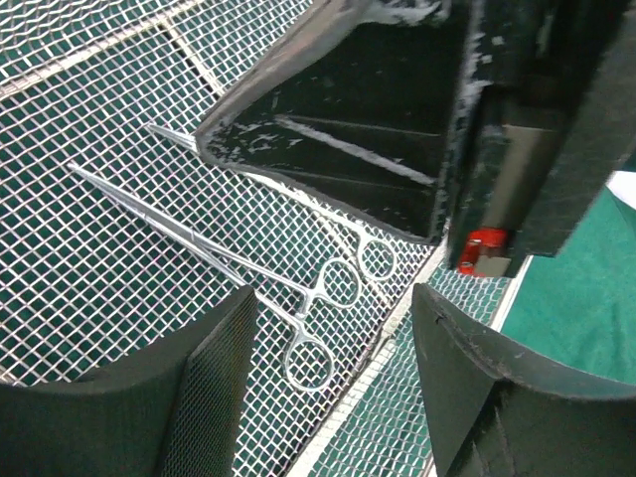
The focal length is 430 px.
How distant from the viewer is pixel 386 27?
8.6cm

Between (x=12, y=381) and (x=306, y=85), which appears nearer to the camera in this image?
(x=306, y=85)

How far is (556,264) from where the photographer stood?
16.11 inches

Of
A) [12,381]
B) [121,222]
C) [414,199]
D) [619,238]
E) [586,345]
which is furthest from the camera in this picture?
[619,238]

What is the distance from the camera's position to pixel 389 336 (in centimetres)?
26.5

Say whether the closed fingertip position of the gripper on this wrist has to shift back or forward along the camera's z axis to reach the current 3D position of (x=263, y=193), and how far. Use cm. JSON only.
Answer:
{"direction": "forward", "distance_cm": 8.9}

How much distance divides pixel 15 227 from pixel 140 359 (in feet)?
0.399

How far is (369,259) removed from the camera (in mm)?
268

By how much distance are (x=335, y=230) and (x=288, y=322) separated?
0.063 m

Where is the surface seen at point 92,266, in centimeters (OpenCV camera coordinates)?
(-9.4, 1.2, 18.2)

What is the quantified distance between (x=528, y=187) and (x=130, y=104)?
0.183m

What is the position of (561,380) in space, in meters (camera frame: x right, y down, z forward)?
(0.038, 0.022, 0.065)

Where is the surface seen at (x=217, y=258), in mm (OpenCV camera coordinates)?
(-49, 10, 213)

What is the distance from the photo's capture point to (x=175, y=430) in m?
0.072

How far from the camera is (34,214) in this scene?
173mm

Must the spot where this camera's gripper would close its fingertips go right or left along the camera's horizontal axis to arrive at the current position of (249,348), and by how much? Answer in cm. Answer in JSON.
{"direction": "left", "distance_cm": 2.7}

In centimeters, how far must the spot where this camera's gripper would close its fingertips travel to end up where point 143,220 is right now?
10.0

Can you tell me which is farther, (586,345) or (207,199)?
(586,345)

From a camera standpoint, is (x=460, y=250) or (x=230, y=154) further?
(x=230, y=154)

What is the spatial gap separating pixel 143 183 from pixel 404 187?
133 mm

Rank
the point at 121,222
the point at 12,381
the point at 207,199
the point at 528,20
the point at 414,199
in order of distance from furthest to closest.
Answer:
the point at 207,199
the point at 121,222
the point at 12,381
the point at 414,199
the point at 528,20

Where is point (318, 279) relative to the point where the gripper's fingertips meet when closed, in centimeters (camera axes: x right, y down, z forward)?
(-0.5, 0.4, 9.4)

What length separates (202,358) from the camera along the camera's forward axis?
0.087m

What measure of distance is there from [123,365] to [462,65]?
0.271 feet

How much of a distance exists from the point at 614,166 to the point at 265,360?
0.182 metres

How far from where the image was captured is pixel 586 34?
61mm

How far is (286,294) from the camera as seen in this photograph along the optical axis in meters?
0.232
